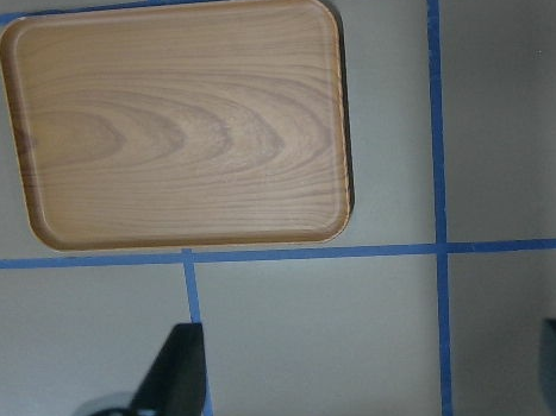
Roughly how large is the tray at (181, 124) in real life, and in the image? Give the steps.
Actual size: about 31.5 cm
Edges: (15, 141), (344, 115)
Size in the image = sqrt((344 - 15)^2 + (141 - 115)^2) = 330 px
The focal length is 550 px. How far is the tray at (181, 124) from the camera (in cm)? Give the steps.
Depth = focal length * actual size / size in the image = 550 * 31.5 / 330 = 52.5 cm
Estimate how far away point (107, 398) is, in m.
0.581
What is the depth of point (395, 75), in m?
0.485
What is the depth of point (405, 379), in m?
0.546
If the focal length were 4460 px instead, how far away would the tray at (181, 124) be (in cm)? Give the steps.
Depth = focal length * actual size / size in the image = 4460 * 31.5 / 330 = 425.7 cm
